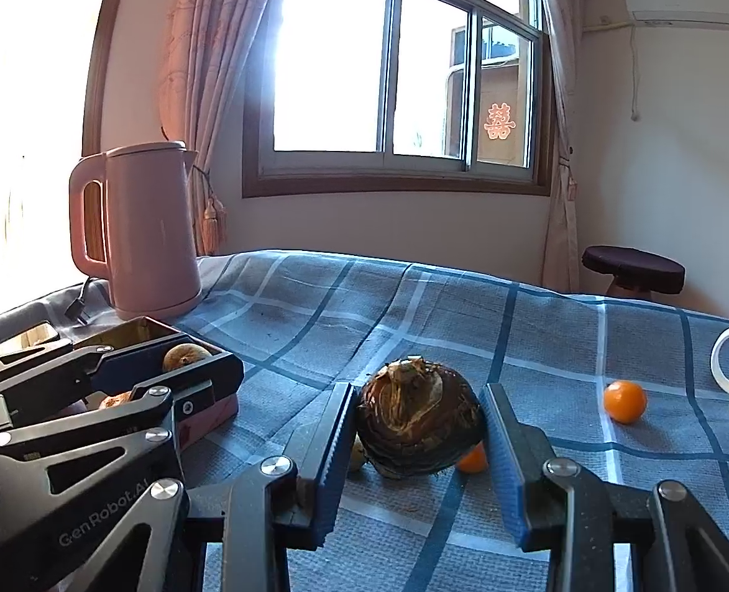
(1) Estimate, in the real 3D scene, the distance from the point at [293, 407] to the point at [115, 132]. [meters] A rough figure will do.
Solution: around 1.1 metres
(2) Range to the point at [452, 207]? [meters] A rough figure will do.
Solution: around 1.7 metres
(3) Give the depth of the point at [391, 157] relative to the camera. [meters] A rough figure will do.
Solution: around 1.5 metres
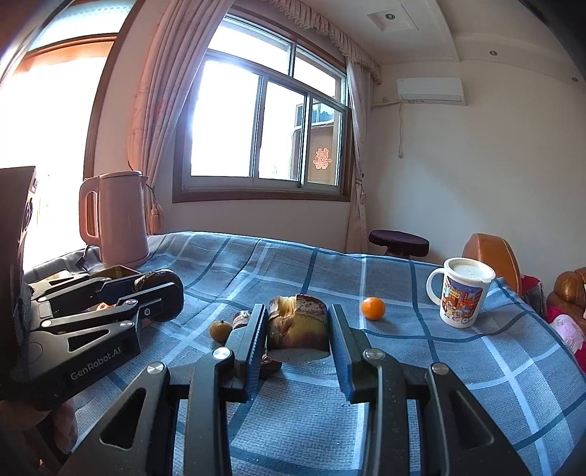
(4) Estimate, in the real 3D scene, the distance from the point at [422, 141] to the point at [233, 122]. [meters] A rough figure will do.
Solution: around 1.9 metres
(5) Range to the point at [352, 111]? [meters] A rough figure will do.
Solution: around 2.0 metres
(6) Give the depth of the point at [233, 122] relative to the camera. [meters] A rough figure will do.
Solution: around 1.3 metres
